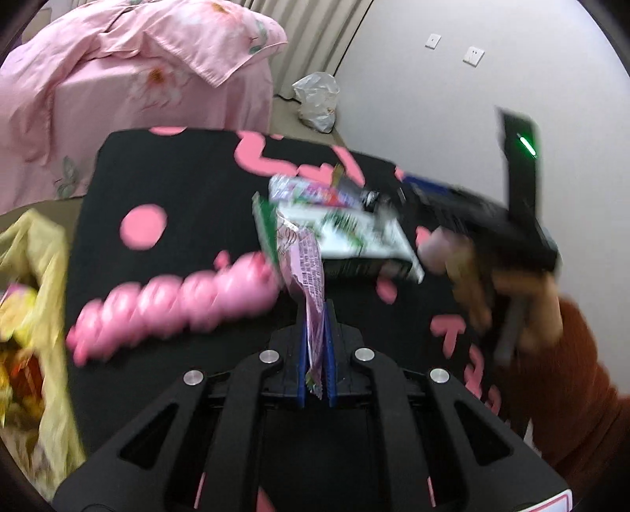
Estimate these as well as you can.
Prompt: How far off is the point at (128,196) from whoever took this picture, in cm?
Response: 16.7 cm

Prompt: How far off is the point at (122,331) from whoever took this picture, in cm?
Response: 9.7 cm

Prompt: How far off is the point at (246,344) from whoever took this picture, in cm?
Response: 14.5 cm

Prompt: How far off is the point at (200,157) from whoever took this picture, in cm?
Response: 23.5 cm

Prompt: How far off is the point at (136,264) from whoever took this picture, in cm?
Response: 14.0 cm

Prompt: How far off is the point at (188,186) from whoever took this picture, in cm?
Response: 20.3 cm

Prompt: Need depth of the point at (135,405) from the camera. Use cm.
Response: 8.8 cm

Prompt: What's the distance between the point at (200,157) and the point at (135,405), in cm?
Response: 24.4 cm

